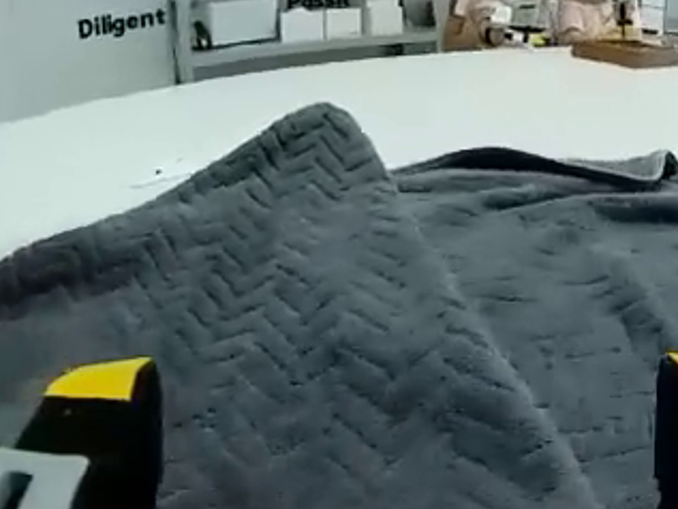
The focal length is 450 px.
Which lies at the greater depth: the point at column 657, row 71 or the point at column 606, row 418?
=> the point at column 657, row 71
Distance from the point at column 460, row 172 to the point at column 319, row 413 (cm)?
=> about 25.8 centimeters
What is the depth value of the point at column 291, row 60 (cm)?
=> about 257.9 centimeters
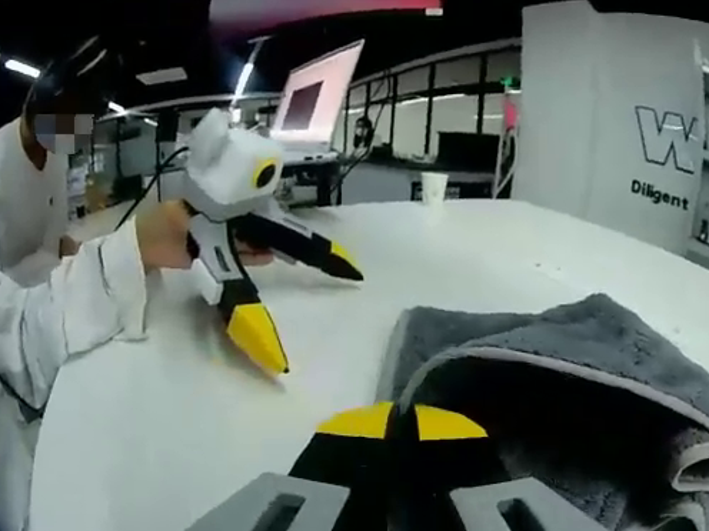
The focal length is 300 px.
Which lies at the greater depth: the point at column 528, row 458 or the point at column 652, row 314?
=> the point at column 652, row 314
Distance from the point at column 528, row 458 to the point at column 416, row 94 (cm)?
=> about 503.9 centimeters
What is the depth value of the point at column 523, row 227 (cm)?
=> about 62.6 centimeters
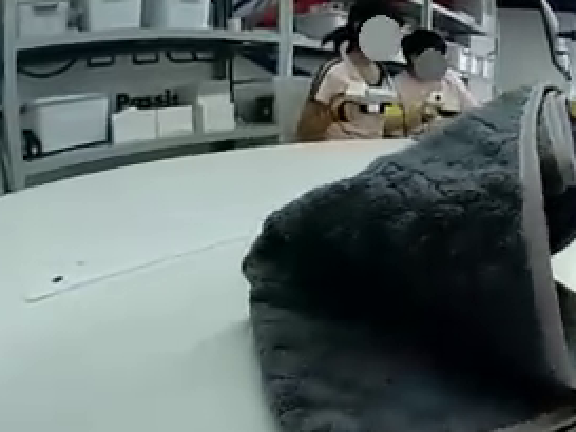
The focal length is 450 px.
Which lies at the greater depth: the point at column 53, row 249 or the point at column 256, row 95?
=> the point at column 256, row 95
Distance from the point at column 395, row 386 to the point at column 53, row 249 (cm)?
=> about 38.1 centimeters
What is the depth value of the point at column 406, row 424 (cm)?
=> about 14.8 centimeters
